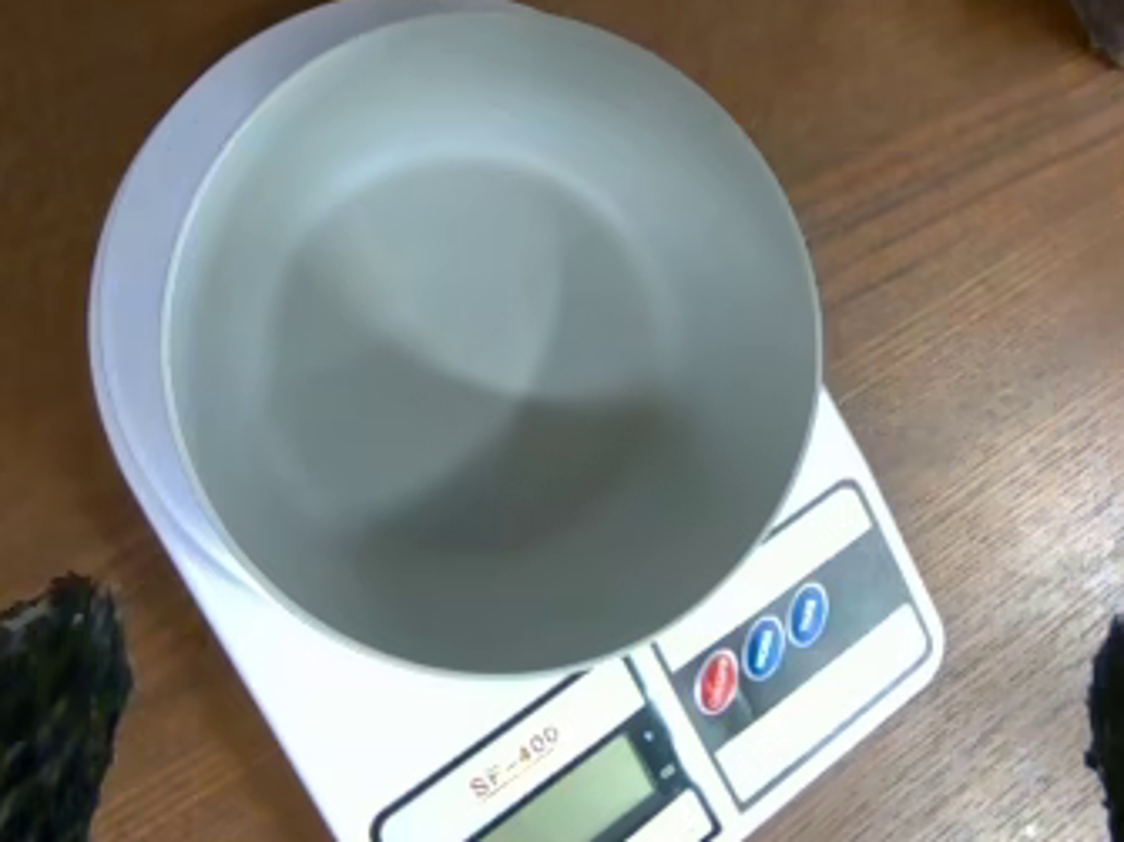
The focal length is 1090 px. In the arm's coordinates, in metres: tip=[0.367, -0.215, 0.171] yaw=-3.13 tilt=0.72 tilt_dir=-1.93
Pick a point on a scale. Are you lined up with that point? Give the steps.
Scale: at (608, 769)
Where the gripper would land, going straight down: (426, 568)
Error right in the image ≈ 0.049 m
Error up in the image ≈ -0.049 m
Image right, in the arm's axes = (cos(yaw), sin(yaw)) = (cos(-3.13), sin(-3.13)) = (-1.000, -0.012)
Image up, in the arm's axes = (-sin(yaw), cos(yaw)) = (0.012, -1.000)
Move = error right × image right + error up × image up = 0.049 × (-1.000, -0.012) + (-0.049) × (0.012, -1.000) = (-0.050, 0.048) m
New position = tip + move = (0.367, -0.215) + (-0.050, 0.048) = (0.317, -0.167) m
Length of the move = √((-0.050)² + 0.048²) = 0.069 m
Lined up (within 0.02 m)? 0.069 ≥ 0.02, so no
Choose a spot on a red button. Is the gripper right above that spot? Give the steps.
Red button: at (719, 672)
Where the gripper would land, going straight down: (426, 568)
Error right in the image ≈ 0.077 m
Error up in the image ≈ -0.028 m
Image right, in the arm's axes = (cos(yaw), sin(yaw)) = (cos(-3.13), sin(-3.13)) = (-1.000, -0.012)
Image up, in the arm's axes = (-sin(yaw), cos(yaw)) = (0.012, -1.000)
Move = error right × image right + error up × image up = 0.077 × (-1.000, -0.012) + (-0.028) × (0.012, -1.000) = (-0.077, 0.027) m
New position = tip + move = (0.367, -0.215) + (-0.077, 0.027) = (0.290, -0.188) m
Length of the move = √((-0.077)² + 0.027²) = 0.082 m
Lined up (within 0.02 m)? 0.082 ≥ 0.02, so no
